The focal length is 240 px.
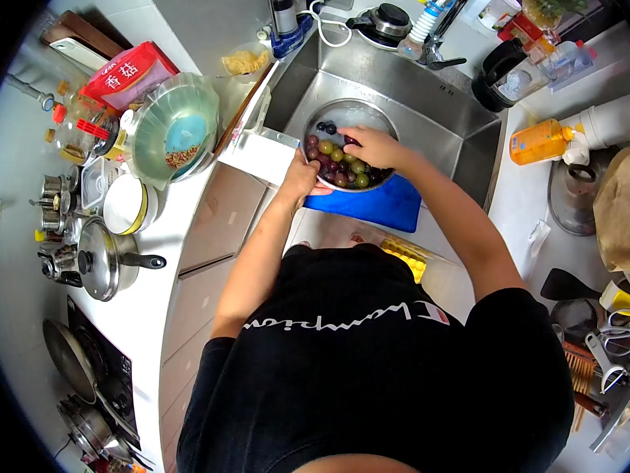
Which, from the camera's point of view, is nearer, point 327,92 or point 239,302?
point 239,302

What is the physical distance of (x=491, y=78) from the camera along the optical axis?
388 mm

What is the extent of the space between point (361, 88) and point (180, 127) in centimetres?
58.7

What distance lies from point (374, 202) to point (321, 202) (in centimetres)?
11.1

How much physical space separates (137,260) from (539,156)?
104.0cm

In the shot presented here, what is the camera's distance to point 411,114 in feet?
2.367

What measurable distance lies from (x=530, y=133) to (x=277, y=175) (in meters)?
0.674

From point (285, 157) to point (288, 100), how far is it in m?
0.250

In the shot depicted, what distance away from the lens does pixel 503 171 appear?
50.7 centimetres

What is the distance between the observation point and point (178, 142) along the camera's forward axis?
1.530 feet

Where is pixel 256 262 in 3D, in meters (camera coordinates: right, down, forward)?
(-0.082, 0.036, 0.333)

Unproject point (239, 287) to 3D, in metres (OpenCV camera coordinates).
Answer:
(-0.104, 0.069, 0.315)

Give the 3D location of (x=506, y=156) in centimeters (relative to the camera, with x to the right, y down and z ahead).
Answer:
(53.8, -22.7, 50.4)

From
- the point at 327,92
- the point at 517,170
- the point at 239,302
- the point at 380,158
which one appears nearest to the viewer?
the point at 239,302

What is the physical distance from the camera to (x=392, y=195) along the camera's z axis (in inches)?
19.59

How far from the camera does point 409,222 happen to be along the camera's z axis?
0.486 meters

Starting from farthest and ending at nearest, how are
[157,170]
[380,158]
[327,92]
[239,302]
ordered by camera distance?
[327,92] → [157,170] → [380,158] → [239,302]

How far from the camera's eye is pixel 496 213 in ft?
1.689

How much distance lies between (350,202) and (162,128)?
0.484 metres

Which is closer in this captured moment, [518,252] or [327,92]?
[518,252]

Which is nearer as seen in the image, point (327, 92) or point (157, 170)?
point (157, 170)

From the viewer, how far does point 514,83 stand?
0.343m

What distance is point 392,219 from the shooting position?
19.26 inches
